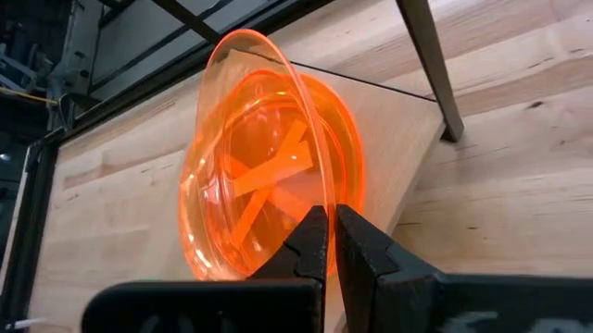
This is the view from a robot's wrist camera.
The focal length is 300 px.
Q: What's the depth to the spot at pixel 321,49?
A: approx. 27.2 centimetres
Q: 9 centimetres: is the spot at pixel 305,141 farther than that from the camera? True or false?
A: true
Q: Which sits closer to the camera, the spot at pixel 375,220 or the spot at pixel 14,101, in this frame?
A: the spot at pixel 375,220
